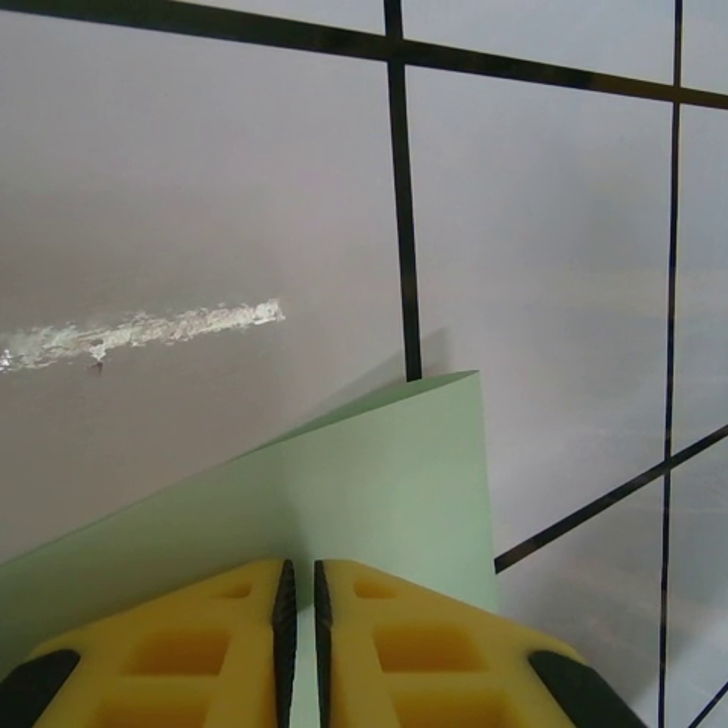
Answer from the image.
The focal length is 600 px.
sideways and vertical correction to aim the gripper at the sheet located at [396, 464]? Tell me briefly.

1.6 cm right and 1.1 cm up.

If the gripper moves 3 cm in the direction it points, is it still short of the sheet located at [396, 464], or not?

nope

